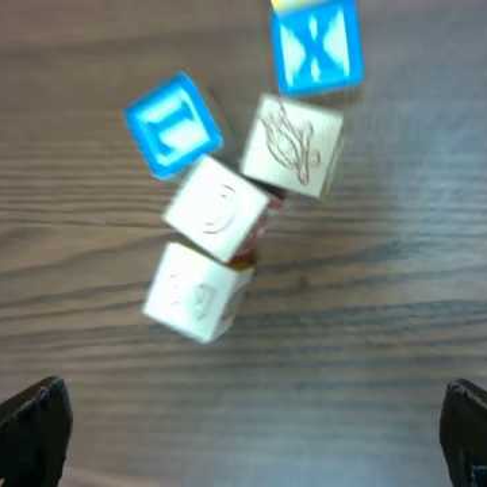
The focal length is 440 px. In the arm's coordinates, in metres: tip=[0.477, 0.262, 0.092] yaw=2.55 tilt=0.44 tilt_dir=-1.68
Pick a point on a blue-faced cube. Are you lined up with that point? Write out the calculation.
Blue-faced cube: pixel (315, 31)
Where the gripper would land: (301, 314)
Offset right in the picture ≈ 0.007 m
Offset up in the picture ≈ 0.106 m
Picture right, in the arm's axes = (cos(yaw), sin(yaw)) = (cos(2.55), sin(2.55)) = (-0.830, 0.558)
Picture up, in the arm's axes = (-sin(yaw), cos(yaw)) = (-0.558, -0.830)
Move = offset right × picture right + offset up × picture up = 0.007 × (-0.830, 0.558) + 0.106 × (-0.558, -0.830) = (-0.065, -0.084) m
Goal = tip + move = (0.477, 0.262) + (-0.065, -0.084) = (0.412, 0.178) m
Distance to move = √((-0.065)² + (-0.084)²) = 0.106 m
Lined up (within 0.02 m)? 0.106 ≥ 0.02, so no
